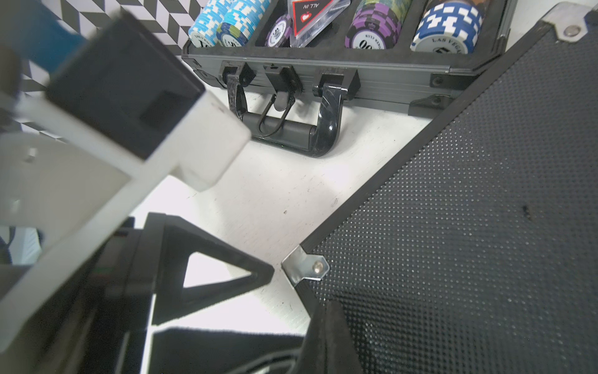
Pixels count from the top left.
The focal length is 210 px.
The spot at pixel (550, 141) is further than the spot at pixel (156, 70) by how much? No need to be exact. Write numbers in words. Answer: three centimetres
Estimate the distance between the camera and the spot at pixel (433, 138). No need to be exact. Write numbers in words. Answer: twelve centimetres
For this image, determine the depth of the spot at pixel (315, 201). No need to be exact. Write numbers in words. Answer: twenty-one centimetres
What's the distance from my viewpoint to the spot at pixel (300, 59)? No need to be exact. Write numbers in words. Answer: twenty centimetres
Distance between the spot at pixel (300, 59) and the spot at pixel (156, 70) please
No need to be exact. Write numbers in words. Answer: sixteen centimetres
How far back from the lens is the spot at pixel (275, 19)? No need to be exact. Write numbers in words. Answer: twenty-six centimetres
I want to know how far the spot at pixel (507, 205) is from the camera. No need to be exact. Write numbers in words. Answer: ten centimetres
